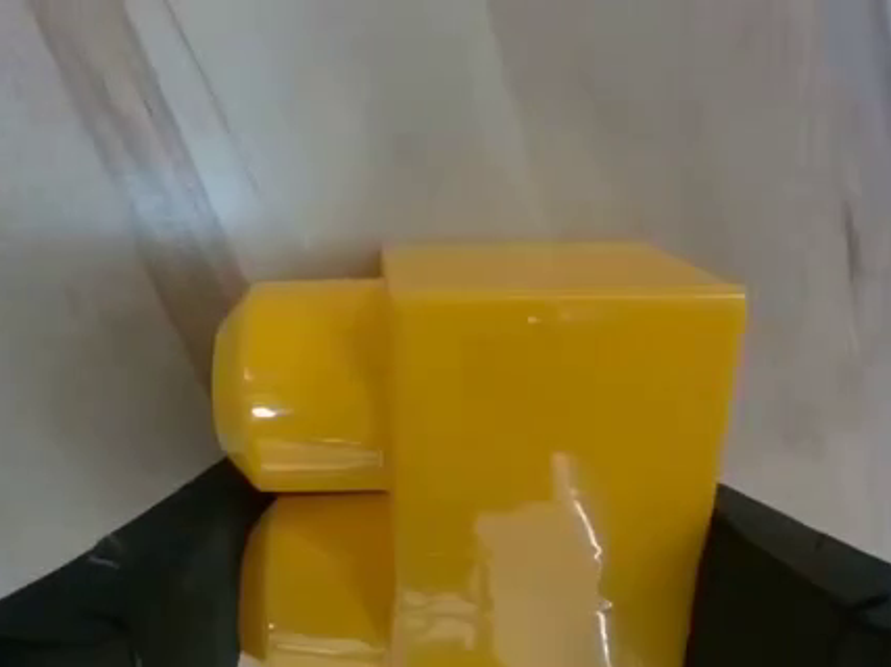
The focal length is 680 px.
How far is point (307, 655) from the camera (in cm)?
8.8
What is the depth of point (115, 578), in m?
0.065
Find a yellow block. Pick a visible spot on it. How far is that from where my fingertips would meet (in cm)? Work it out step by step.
Where the fingertips would meet: pixel (456, 485), depth ≈ 10.9 cm
Yellow block: pixel (564, 342), depth ≈ 7.3 cm
Forward = object depth − fingertip depth = 7.3 − 10.9 = -3.6 cm
Right of the fingertips ≈ 0.8 cm
Down from the fingertips ≈ -2.1 cm
Total distance = √(forward² + right² + down²) = √((-3.6)² + 0.8² + (-2.1)²) = 4.2 cm
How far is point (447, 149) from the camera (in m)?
0.086
